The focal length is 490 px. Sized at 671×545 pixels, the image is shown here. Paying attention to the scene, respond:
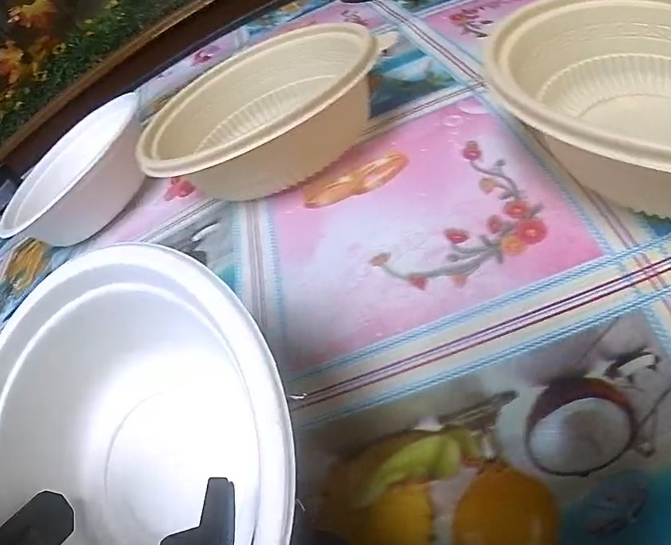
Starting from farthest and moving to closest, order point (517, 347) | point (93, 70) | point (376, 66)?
point (93, 70) → point (376, 66) → point (517, 347)

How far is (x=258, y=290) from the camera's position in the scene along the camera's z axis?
21.1cm

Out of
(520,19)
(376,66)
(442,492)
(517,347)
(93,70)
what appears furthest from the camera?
(93,70)

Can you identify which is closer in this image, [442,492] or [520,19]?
[442,492]

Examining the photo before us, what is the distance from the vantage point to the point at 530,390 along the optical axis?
133 millimetres

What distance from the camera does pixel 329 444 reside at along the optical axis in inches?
5.79

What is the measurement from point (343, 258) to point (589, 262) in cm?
9.8

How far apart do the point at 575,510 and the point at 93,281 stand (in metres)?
0.15

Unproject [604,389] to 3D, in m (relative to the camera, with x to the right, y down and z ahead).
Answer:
(0.079, 0.029, 0.123)

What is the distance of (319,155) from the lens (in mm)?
232

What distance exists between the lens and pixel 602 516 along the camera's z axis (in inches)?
3.91

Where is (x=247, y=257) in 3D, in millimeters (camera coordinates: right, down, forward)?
(-41, -7, 230)

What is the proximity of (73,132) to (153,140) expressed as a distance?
17.3 cm

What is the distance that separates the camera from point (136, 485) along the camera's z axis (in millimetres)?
147

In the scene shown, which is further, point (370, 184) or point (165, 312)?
point (370, 184)

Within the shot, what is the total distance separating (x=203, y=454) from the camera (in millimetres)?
144

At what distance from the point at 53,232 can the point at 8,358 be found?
0.19m

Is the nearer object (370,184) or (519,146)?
(519,146)

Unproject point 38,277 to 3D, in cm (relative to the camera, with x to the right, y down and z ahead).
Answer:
(-23.6, -0.4, 34.1)

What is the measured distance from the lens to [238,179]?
22.7 cm

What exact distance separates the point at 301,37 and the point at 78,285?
0.23m

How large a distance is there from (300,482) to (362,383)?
38 millimetres

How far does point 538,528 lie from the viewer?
0.343ft
